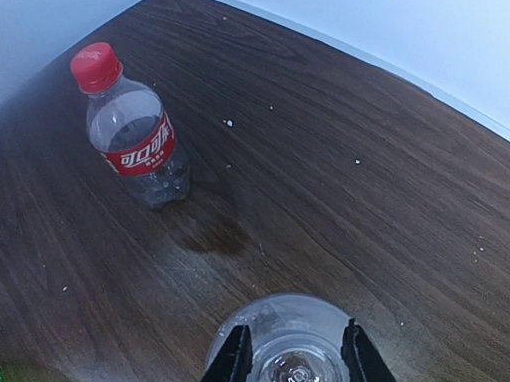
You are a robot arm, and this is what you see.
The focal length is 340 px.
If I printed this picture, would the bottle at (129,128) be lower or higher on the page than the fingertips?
higher

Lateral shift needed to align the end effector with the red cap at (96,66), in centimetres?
left by 11.8 cm

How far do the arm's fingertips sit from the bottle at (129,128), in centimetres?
approx. 18.2 cm

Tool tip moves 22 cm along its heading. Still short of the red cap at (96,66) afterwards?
no

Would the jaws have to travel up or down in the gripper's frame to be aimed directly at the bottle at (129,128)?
up

